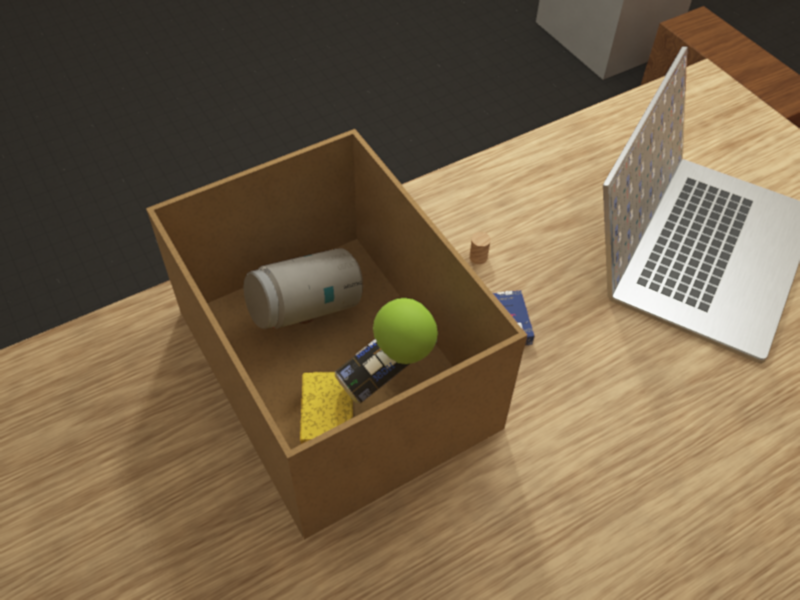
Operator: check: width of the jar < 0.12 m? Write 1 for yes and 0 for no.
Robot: 1
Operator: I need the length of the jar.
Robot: 0.16 m
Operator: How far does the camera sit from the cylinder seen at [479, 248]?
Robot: 1.25 m
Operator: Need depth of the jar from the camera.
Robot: 1.10 m
